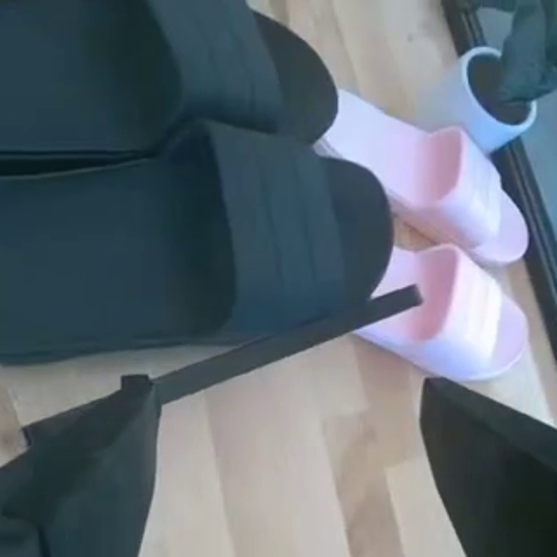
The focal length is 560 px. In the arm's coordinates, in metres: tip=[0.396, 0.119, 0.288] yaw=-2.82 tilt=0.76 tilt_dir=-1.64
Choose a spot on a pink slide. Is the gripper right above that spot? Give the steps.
Pink slide: pixel (460, 336)
Going straight down, the gripper lands at: (104, 474)
Offset right in the picture ≈ 0.276 m
Offset up in the picture ≈ 0.114 m
Picture right, in the arm's axes = (cos(yaw), sin(yaw)) = (cos(-2.82), sin(-2.82)) = (-0.949, -0.316)
Picture up, in the arm's axes = (-sin(yaw), cos(yaw)) = (0.316, -0.949)
Move = offset right · picture right + offset up · picture up = 0.276 · (-0.949, -0.316) + 0.114 · (0.316, -0.949) = (-0.226, -0.195) m
Target = tip + move = (0.396, 0.119) + (-0.226, -0.195) = (0.170, -0.076) m
Length of the move = √((-0.226)² + (-0.195)²) = 0.298 m
Lined up (within 0.02 m)? 0.298 ≥ 0.02, so no
